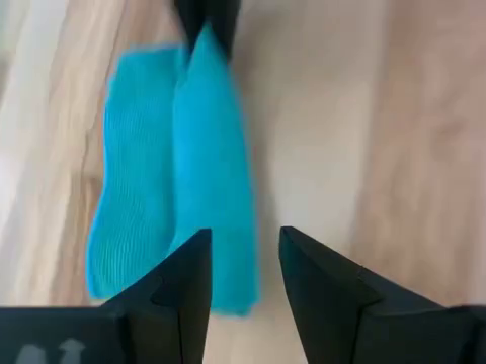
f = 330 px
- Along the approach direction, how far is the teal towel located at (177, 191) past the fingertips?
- 3.9 centimetres
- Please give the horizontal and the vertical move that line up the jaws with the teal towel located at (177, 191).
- Left by 2.6 centimetres, up by 0.3 centimetres
